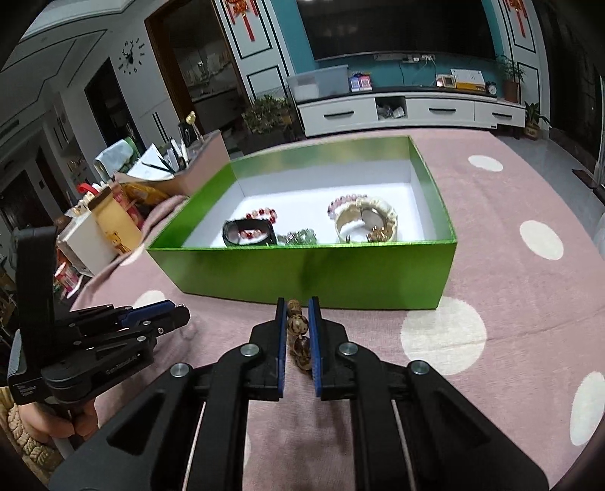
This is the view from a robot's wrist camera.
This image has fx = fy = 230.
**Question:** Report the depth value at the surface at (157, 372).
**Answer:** Roughly 17.5cm.

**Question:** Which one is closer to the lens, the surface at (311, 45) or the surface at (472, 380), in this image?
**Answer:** The surface at (472, 380).

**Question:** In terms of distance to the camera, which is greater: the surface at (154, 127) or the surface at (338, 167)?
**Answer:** The surface at (154, 127).

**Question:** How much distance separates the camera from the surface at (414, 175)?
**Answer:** Roughly 24.8cm.

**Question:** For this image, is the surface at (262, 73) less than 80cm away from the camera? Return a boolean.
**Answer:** False

